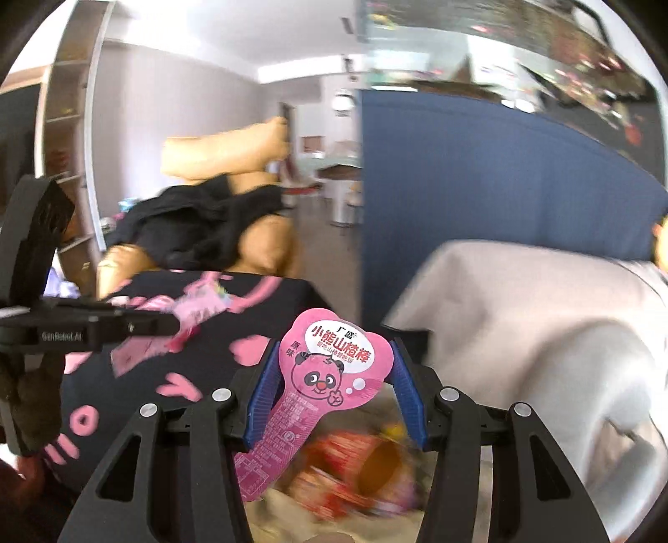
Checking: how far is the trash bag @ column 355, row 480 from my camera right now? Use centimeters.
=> 20.5cm
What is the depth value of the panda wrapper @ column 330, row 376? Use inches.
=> 4.2in
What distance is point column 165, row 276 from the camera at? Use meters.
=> 0.607m
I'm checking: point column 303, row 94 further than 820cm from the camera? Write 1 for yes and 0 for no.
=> 0
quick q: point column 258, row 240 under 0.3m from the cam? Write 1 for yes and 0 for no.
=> 0
